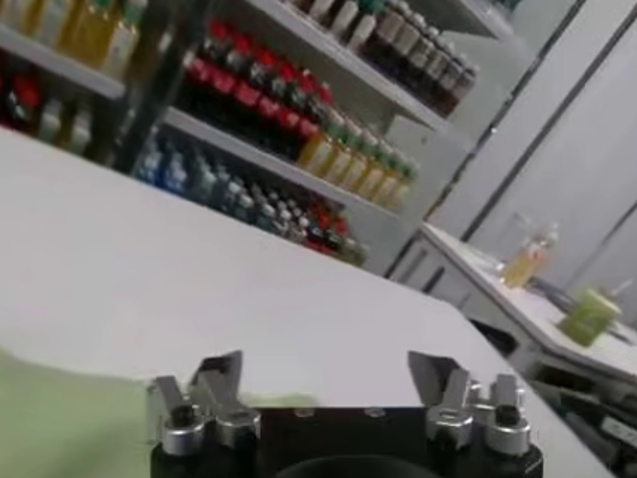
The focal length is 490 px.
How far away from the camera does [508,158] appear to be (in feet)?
8.653

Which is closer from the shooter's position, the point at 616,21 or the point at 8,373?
the point at 8,373

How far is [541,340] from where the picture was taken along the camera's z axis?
3.880 feet

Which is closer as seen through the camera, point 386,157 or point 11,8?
point 11,8

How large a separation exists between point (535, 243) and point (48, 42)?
1356 millimetres

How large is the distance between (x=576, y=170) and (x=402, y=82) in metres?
1.781

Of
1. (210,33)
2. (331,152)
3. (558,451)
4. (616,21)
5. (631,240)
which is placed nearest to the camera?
(558,451)

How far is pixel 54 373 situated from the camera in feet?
0.912

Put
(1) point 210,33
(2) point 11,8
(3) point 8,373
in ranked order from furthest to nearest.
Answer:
(1) point 210,33
(2) point 11,8
(3) point 8,373

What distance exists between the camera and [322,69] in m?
1.687

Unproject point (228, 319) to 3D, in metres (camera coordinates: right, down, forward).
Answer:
(-0.082, 0.072, 0.438)

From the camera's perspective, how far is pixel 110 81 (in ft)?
3.699

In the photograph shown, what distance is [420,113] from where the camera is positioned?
1.575m

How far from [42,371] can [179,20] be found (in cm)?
96.8

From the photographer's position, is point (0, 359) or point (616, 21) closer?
point (0, 359)

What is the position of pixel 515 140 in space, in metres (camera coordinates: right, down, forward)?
(1.035, -0.516, 2.598)

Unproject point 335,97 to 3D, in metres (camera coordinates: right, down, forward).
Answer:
(0.060, -0.514, 1.783)

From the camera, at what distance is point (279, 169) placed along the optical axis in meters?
1.434

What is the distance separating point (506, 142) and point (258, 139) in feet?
5.459

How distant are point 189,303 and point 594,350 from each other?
1.299 m

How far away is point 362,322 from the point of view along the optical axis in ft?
1.959

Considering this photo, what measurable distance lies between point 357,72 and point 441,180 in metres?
0.476

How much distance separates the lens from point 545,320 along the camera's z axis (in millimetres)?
1327
